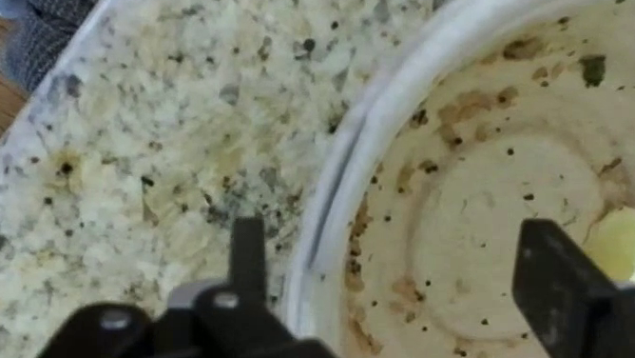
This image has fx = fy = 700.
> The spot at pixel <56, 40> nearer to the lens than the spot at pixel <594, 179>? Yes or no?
no
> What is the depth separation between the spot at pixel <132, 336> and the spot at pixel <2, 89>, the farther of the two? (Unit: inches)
38.2
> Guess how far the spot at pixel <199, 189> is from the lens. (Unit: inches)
9.4
